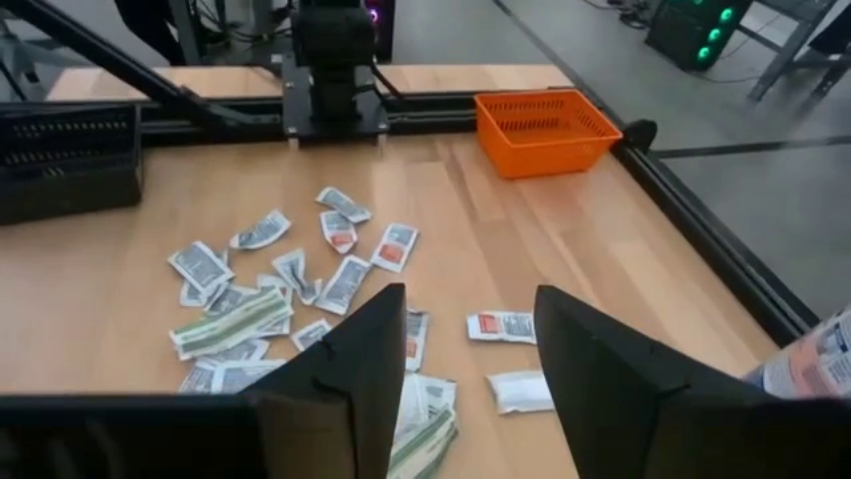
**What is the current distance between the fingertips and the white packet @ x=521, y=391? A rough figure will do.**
10 in

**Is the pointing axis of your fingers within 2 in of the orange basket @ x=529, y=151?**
no

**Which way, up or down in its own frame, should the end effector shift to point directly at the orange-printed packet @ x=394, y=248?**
down

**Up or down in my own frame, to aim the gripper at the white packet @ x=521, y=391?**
down

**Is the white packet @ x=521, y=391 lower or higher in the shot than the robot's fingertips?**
lower

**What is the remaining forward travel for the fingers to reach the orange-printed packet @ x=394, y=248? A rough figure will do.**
12 in

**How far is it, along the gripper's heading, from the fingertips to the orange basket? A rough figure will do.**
16 in

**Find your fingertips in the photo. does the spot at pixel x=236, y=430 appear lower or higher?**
lower

